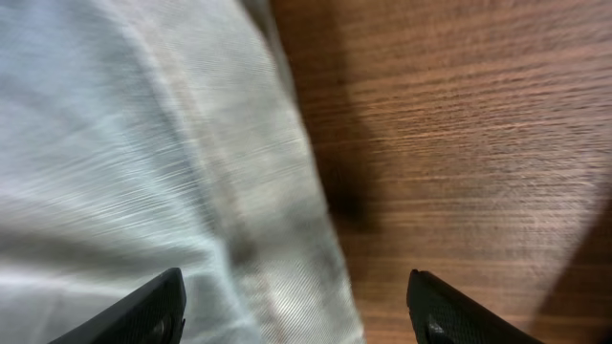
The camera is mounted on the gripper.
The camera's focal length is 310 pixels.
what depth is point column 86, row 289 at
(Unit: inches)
From the lens, point column 86, row 289 is about 6.3 in away.
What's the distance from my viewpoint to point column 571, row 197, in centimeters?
Looking through the camera, point column 571, row 197 is about 9.5 cm away.
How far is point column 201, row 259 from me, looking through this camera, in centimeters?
In this image, the depth of point column 201, row 259 is roughly 13.6 cm.
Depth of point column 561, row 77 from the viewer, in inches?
Measured from the camera, point column 561, row 77 is 3.2 in away.
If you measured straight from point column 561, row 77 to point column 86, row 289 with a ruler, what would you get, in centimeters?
The real-world distance between point column 561, row 77 and point column 86, row 289 is approximately 21.6 cm.
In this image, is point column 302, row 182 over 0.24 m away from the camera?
No.
